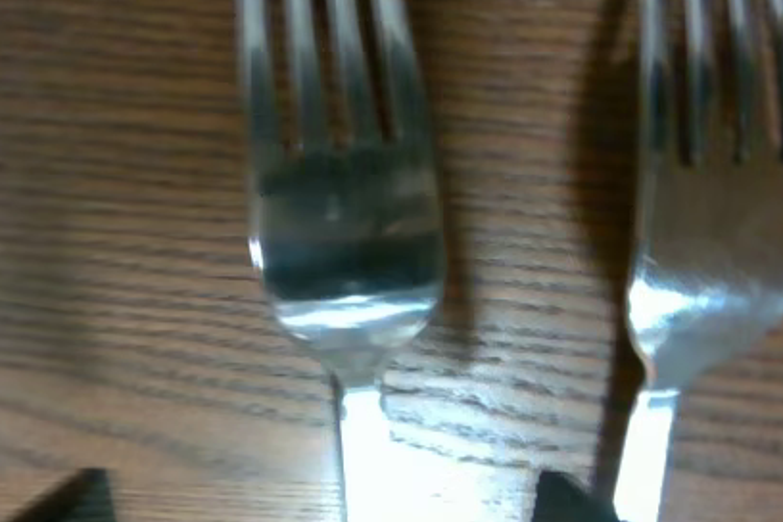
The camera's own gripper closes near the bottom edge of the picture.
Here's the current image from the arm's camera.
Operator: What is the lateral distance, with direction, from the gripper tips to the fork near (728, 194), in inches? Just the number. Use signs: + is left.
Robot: -2.4
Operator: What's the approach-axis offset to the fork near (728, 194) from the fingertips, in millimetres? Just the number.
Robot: 16
